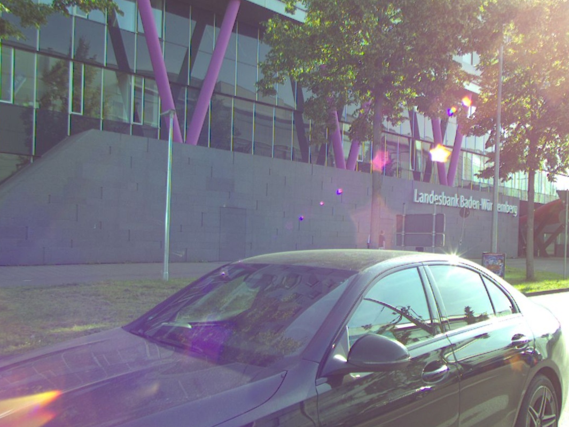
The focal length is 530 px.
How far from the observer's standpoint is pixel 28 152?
20243 mm

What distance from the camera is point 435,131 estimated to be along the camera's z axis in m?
36.7

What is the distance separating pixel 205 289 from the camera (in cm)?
339

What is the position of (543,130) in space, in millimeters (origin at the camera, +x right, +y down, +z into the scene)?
(9971, -3063, 21296)

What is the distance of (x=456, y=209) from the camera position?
37.6 metres

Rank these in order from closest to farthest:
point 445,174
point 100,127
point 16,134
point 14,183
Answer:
point 14,183 → point 16,134 → point 100,127 → point 445,174

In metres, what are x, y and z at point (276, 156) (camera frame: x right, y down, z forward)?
(-0.42, -2.67, 26.07)

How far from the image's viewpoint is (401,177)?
33154 millimetres

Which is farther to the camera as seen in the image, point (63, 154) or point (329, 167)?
point (329, 167)

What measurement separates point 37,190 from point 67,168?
1.33 meters

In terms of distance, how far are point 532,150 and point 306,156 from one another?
40.7 ft

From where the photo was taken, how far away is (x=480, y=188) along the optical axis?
39.8m

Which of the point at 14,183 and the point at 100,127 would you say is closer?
the point at 14,183

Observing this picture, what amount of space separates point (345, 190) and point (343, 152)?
6806 mm

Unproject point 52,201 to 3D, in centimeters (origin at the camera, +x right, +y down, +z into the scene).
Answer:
(-833, -40, 1861)

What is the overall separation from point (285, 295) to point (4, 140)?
19221mm

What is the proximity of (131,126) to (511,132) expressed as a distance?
1617 centimetres

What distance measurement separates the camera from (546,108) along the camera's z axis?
18.7 meters

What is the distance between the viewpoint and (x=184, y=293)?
11.2ft

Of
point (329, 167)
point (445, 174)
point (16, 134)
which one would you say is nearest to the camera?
point (16, 134)

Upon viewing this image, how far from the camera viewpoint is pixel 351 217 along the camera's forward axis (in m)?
30.0

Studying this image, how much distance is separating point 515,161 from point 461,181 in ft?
66.0

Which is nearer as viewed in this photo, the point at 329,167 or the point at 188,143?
the point at 188,143
